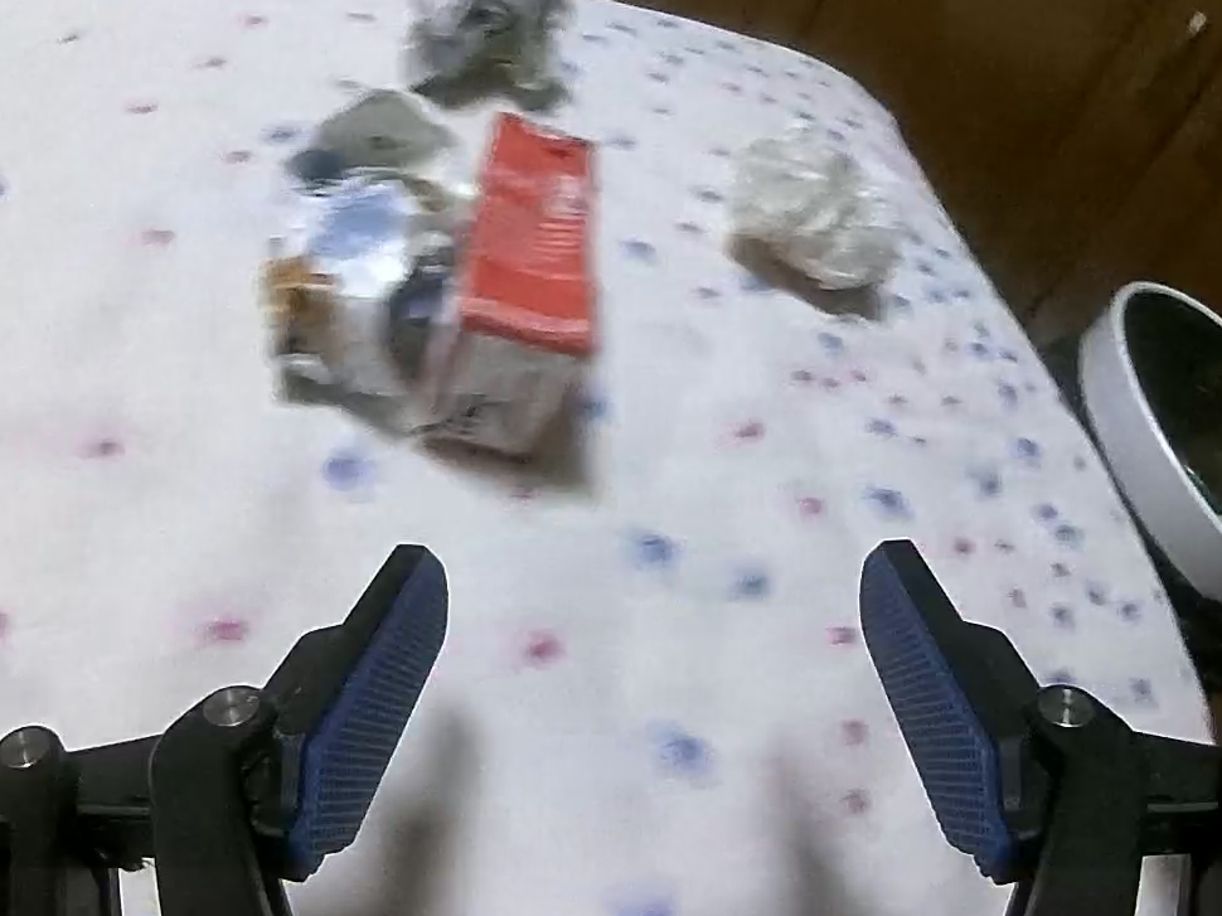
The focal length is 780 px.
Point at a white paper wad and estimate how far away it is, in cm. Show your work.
Position in the image: (816, 208)
Edges: (738, 156), (898, 255)
Span in pixels = sqrt((898 - 738)**2 + (255 - 156)**2) = 188 px
Physical span ~ 7.0 cm
Depth = focal length * physical span / span in pixels = 780 * 7.0 / 188 = 29.0 cm
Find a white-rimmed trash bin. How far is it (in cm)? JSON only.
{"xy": [1206, 446], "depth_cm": 40.4}
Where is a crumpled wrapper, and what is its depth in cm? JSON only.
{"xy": [349, 272], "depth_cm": 17.3}
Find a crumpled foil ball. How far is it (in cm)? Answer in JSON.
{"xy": [483, 13], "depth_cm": 28.1}
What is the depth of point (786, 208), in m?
0.267
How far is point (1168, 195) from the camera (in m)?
0.603
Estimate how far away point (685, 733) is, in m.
0.163
